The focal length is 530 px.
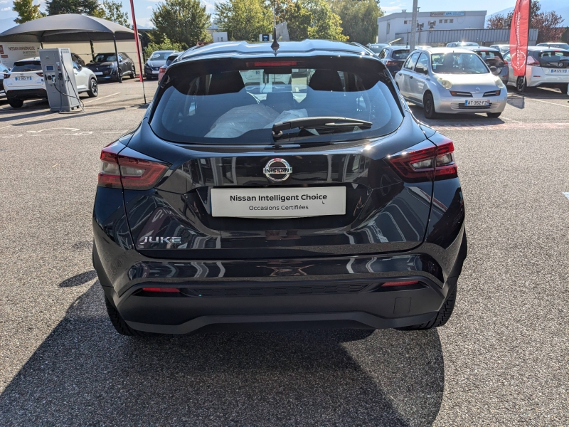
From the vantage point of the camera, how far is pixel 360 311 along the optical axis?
2.39 metres

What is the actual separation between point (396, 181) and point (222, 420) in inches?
52.1

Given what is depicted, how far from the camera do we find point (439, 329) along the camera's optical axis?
3.16 m

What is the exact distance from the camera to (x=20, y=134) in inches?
455

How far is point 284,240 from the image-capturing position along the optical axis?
90.7 inches

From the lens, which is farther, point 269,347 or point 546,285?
point 546,285

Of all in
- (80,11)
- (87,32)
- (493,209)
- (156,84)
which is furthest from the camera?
(80,11)

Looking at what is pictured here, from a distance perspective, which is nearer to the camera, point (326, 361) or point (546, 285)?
point (326, 361)

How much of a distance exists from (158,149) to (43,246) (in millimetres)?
2771

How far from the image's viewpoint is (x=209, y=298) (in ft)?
7.68

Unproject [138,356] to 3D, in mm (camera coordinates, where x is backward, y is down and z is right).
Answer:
(-2928, 789, -805)

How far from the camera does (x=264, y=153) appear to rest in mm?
2295

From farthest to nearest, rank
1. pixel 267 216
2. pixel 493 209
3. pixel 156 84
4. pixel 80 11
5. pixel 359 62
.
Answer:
pixel 80 11 > pixel 156 84 > pixel 493 209 > pixel 359 62 > pixel 267 216

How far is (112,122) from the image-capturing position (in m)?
13.1

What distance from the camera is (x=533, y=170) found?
7176mm

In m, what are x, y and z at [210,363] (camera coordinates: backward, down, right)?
(-2.86, 0.81, -0.40)

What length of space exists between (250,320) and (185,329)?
0.31 metres

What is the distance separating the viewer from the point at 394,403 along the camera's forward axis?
249 centimetres

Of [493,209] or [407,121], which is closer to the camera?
[407,121]

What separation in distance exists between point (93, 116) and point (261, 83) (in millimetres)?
12738

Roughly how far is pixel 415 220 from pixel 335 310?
21.1 inches

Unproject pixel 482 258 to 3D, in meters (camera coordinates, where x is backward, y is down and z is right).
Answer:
(-4.18, 0.36, 1.56)

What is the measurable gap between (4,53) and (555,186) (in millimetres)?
33992
